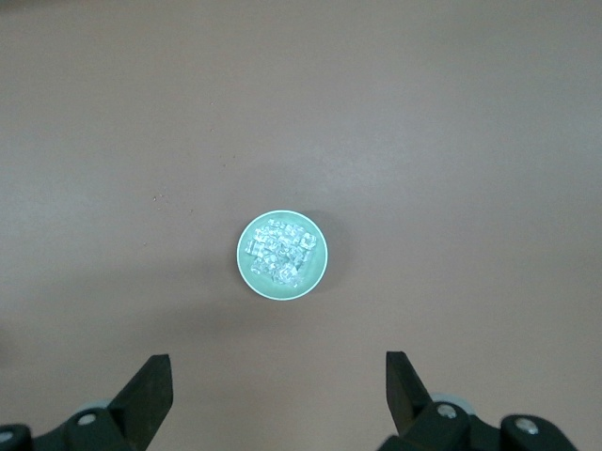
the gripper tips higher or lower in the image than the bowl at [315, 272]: lower
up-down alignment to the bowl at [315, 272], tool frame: 2 inches down
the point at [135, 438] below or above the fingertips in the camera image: below
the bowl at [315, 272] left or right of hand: right
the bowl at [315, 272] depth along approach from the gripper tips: 15 inches
